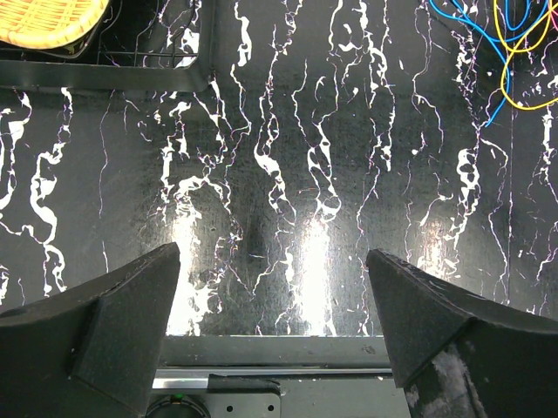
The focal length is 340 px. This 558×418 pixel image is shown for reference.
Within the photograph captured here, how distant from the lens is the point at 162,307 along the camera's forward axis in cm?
12.5

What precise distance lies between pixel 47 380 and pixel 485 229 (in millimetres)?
406

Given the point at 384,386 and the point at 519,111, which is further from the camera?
the point at 519,111

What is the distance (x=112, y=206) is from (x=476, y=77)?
0.409 m

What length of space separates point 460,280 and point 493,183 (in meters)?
0.113

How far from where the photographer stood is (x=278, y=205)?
34.7 cm

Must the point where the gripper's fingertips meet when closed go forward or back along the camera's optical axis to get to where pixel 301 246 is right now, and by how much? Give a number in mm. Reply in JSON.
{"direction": "forward", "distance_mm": 199}

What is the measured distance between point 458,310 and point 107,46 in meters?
0.381

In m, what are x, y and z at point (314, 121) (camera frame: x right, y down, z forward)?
(0.035, -0.094, 0.353)

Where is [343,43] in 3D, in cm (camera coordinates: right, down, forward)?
(6.7, -18.0, 35.8)

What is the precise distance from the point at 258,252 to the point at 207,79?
178 mm

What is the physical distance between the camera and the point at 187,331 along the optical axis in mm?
335

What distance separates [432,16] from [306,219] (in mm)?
263

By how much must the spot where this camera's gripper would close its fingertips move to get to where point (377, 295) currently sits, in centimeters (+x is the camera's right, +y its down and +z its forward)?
(4.2, 1.5, -0.9)

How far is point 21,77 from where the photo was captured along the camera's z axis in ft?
0.992

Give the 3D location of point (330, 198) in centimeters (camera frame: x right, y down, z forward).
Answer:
(5.2, -1.5, 35.2)

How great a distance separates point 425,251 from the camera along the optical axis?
360 mm

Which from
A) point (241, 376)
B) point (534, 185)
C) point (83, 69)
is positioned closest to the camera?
point (83, 69)

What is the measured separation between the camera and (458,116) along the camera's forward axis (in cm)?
36.8

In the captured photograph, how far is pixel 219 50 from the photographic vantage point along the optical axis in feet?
1.134

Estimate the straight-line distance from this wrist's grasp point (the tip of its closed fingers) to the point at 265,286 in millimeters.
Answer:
203

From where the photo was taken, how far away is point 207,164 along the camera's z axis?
341mm

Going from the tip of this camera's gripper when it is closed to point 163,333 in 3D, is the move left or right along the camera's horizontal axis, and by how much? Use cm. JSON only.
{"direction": "left", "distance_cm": 4.2}

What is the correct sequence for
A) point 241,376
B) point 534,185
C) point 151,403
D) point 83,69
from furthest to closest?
point 534,185, point 241,376, point 151,403, point 83,69

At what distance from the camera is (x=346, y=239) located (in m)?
0.353

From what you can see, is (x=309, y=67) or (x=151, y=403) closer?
(x=151, y=403)
